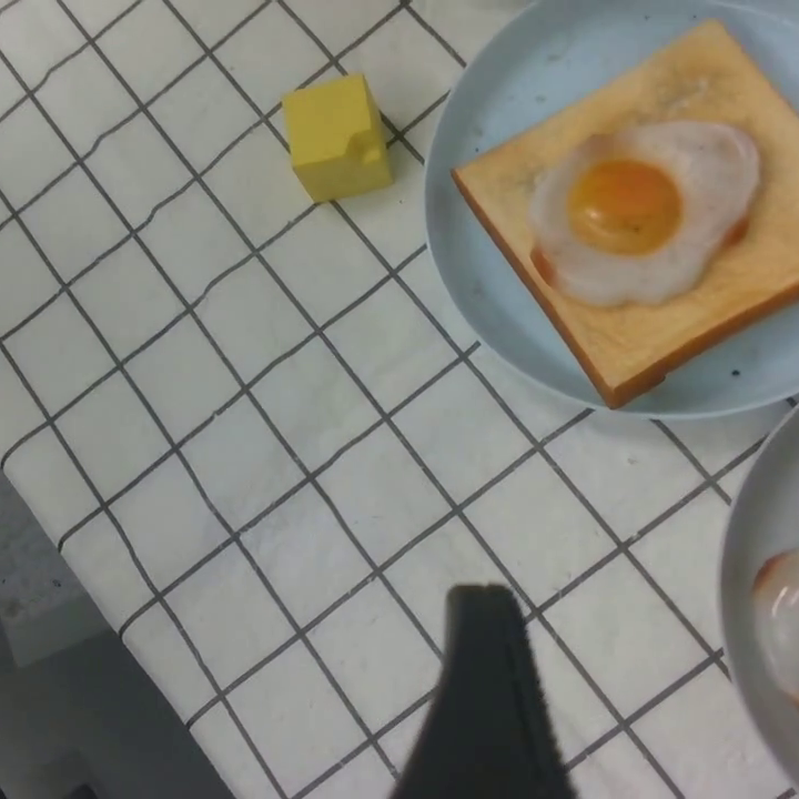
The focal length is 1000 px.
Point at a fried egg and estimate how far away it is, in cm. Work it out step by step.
Pixel: (639, 203)
Endpoints: (531, 219), (748, 208)
Size in the image = √((748 - 531)² + (219 - 208)²) = 217 px
Real size ≈ 7.6 cm
Distance from the camera = focal length × real size / size in the image = 1000 × 7.6 / 217 = 35.0 cm
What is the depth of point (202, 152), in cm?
46.3
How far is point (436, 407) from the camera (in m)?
0.41
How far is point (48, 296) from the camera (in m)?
0.47
